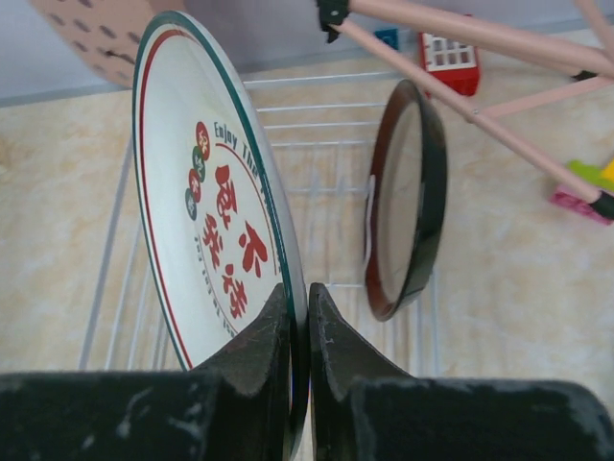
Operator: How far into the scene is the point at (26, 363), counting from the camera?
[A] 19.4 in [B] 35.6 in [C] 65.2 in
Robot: [A]
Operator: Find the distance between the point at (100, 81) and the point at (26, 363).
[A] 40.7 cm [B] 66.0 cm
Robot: [A]
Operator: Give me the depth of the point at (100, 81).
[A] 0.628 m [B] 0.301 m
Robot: [A]
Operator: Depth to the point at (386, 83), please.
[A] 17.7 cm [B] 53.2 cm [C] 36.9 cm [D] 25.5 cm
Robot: [B]
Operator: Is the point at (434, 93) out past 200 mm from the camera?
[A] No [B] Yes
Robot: [B]
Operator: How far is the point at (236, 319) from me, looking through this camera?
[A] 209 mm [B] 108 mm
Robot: [A]
